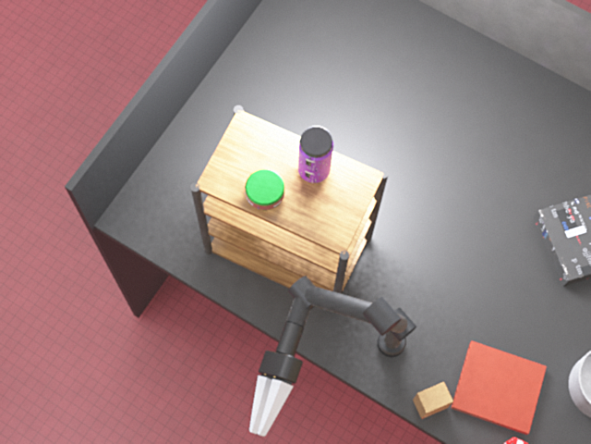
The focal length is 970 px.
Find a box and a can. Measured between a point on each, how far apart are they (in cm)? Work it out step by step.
Box: pixel (499, 388), depth ≈ 235.3 cm
Can: pixel (264, 189), depth ≈ 205.3 cm
Difference in the image plane ≈ 73.2 cm
Depth difference = 235.3 - 205.3 = 30.0 cm
Straight-line distance = √(difference in the image plane² + depth difference²) = √(73.2² + 30.0²) = 79.1 cm
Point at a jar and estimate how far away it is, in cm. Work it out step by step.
Pixel: (315, 154)
Opposite edges: (299, 153), (332, 155)
Size in the image = √((332 - 299)² + (155 - 153)²) = 33 px
True size ≈ 6.8 cm
Distance from the camera = focal length · true size / size in the image = 970 · 6.8 / 33 = 199.9 cm
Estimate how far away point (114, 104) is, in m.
3.62
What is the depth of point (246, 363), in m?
3.29
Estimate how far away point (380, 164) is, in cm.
258.0
